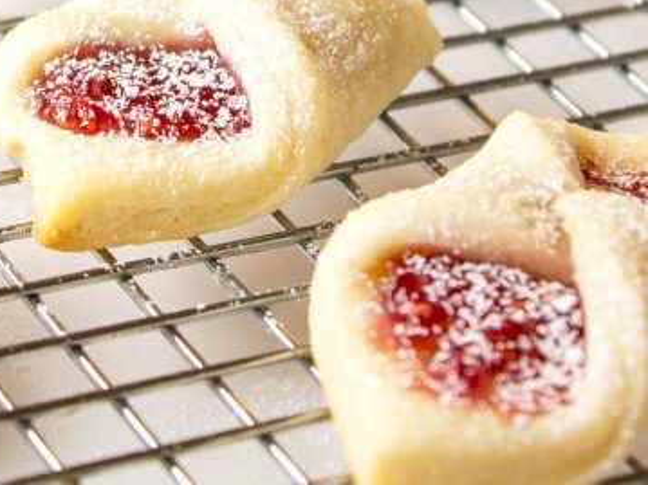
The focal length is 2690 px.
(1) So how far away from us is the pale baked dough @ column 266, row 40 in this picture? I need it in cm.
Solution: ~35.9 centimetres
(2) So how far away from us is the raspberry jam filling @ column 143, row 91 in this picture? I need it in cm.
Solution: ~35.5 centimetres
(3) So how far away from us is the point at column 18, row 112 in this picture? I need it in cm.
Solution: ~35.4 centimetres
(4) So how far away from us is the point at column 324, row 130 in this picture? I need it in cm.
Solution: ~35.4 centimetres
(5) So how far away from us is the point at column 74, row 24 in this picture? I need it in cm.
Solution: ~36.3 centimetres
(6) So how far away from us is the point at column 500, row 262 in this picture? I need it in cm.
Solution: ~33.3 centimetres
